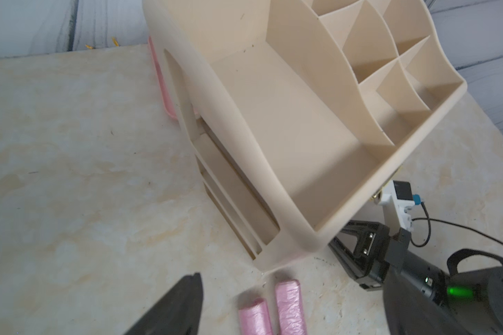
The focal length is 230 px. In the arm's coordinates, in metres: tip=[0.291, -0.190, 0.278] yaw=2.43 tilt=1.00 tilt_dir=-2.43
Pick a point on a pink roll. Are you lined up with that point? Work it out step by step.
Pink roll: pixel (254, 315)
Going straight down, the gripper lands at: (243, 288)
Gap right in the image ≈ 0.014 m
Gap up in the image ≈ -0.029 m
Image right, in the arm's axes = (cos(yaw), sin(yaw)) = (cos(2.43), sin(2.43)) = (-0.757, 0.653)
Image up, in the arm's axes = (-sin(yaw), cos(yaw)) = (-0.653, -0.757)
Move = gap right × image right + gap up × image up = 0.014 × (-0.757, 0.653) + (-0.029) × (-0.653, -0.757) = (0.008, 0.031) m
Target = tip + move = (0.291, -0.190) + (0.008, 0.031) = (0.299, -0.159) m
Length of the move = √(0.008² + 0.031²) = 0.032 m
Lined up (within 0.02 m)? 0.032 ≥ 0.02, so no
